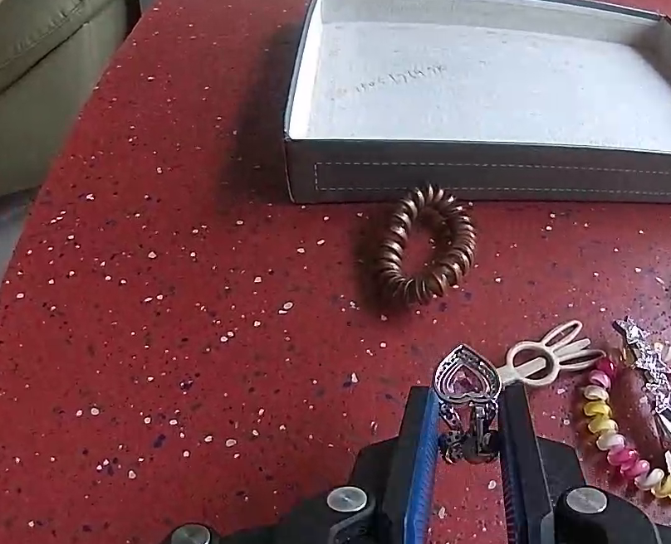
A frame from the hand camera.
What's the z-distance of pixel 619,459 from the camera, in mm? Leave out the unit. 141
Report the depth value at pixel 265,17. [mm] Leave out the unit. 382
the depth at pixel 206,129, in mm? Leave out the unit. 281
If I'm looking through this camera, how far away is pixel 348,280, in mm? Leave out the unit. 206
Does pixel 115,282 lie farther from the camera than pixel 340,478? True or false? True
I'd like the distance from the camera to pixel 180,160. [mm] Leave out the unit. 264
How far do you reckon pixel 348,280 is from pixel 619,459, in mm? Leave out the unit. 122
